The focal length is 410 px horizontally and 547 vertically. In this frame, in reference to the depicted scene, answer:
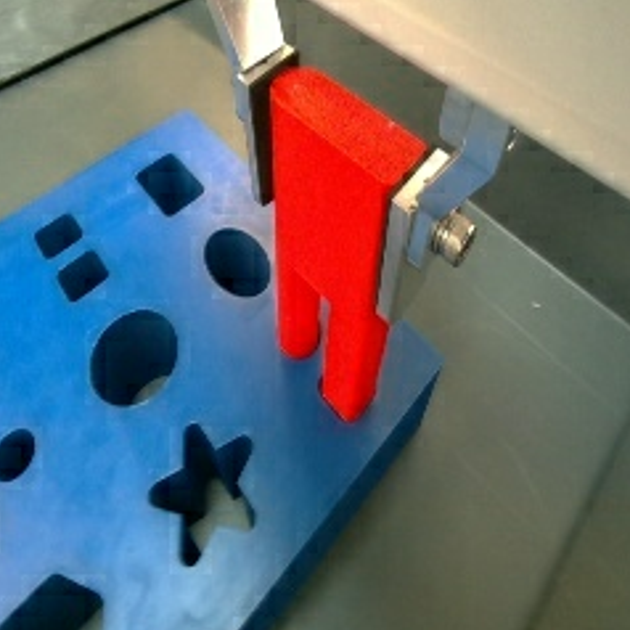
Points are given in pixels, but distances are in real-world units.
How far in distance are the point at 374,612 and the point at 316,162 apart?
162mm

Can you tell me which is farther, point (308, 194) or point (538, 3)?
point (308, 194)

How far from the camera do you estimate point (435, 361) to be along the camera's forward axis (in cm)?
20.6

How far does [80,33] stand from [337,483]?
0.46 m

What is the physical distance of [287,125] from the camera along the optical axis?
0.410 feet

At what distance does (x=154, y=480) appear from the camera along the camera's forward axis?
0.17 meters

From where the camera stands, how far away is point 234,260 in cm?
26.1

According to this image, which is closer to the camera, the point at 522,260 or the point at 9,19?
the point at 522,260

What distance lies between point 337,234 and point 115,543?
0.13 meters

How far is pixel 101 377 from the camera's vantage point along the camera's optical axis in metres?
0.21

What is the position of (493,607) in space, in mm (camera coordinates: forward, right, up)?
(198, 86, -106)

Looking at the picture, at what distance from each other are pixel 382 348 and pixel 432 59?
0.311 ft

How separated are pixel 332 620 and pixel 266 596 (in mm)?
54

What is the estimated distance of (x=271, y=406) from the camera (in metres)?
0.19

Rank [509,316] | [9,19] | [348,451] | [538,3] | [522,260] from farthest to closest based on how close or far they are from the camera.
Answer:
[9,19] → [522,260] → [509,316] → [348,451] → [538,3]

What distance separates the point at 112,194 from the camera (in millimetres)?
259

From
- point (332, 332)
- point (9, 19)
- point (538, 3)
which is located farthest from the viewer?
point (9, 19)

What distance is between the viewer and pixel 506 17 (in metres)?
0.07

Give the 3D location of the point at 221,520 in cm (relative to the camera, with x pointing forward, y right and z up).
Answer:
(21.3, -4.9, -8.0)

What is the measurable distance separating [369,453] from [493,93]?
0.439 ft

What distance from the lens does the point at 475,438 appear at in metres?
0.24

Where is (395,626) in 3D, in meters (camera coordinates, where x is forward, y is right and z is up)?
(0.194, 0.038, -0.111)

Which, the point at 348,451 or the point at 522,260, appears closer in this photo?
the point at 348,451
